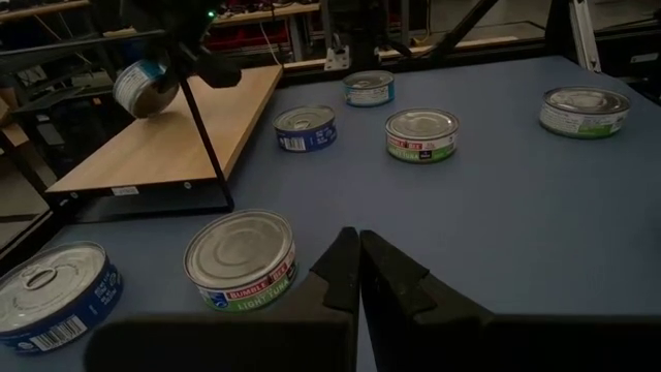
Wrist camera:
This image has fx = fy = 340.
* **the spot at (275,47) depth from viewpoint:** 322.6 cm
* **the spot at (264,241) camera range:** 26.5 cm
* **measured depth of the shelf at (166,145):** 41.1 cm
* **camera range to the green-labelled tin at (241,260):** 24.9 cm
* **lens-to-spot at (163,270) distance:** 29.7 cm
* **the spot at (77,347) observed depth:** 24.2 cm
